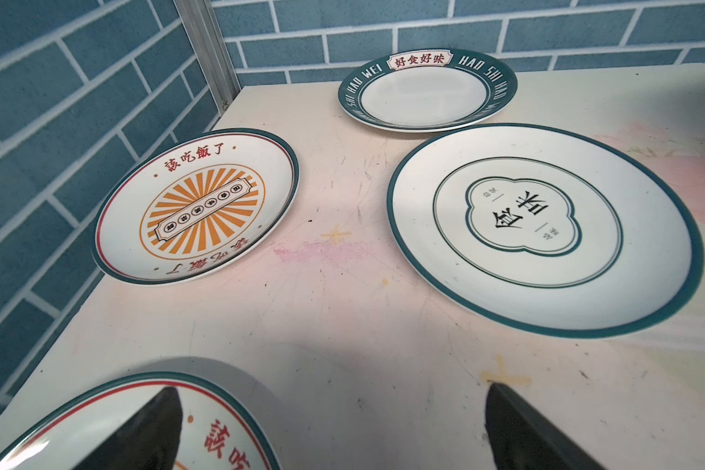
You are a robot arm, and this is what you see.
To place the thin-ringed white plate at x=194, y=208 at the green-rimmed plate at x=418, y=91, which direction across the image would it travel, left or right?
1: right
2: left
=> 1
Image-space vertical direction needed to move the green-rimmed plate at x=418, y=91 onto the thin-ringed white plate at x=194, y=208: up or down?
1: down
2: up
=> 1
